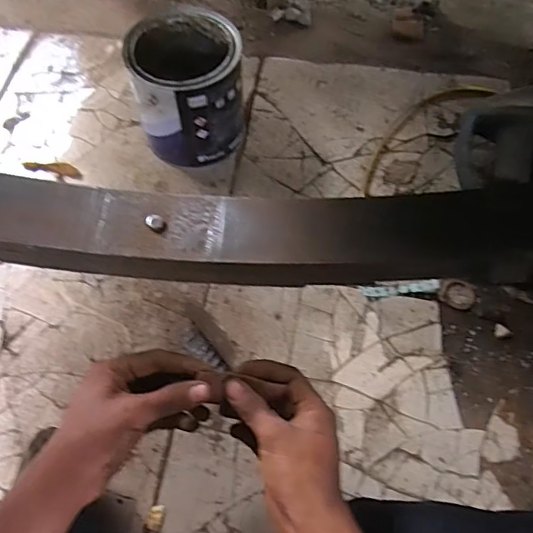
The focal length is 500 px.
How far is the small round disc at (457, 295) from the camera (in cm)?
67.7
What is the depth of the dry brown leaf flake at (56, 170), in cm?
76.9
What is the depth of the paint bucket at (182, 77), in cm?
72.5
